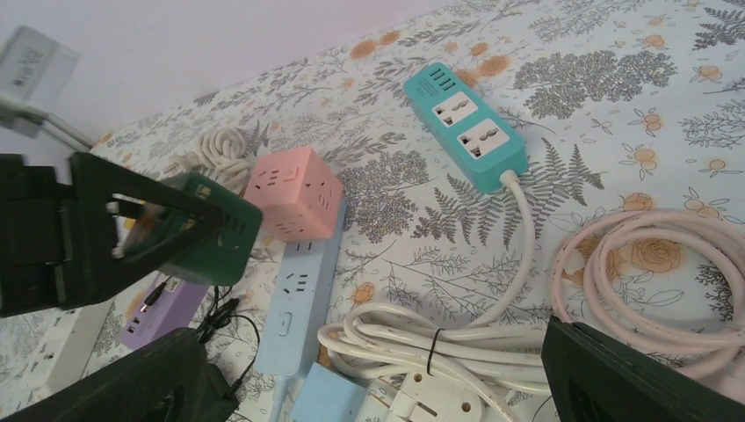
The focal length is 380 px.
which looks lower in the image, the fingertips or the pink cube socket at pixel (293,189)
The fingertips.
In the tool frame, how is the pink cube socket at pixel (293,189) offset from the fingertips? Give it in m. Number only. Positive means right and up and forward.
[-0.071, -0.039, 0.206]
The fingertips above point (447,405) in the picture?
Yep.
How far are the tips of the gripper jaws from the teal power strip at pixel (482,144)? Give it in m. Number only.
0.256
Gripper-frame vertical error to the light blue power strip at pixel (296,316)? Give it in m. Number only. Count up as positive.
-0.135
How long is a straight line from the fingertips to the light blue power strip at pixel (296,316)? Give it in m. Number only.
0.226
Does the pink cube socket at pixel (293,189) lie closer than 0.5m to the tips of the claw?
Yep.
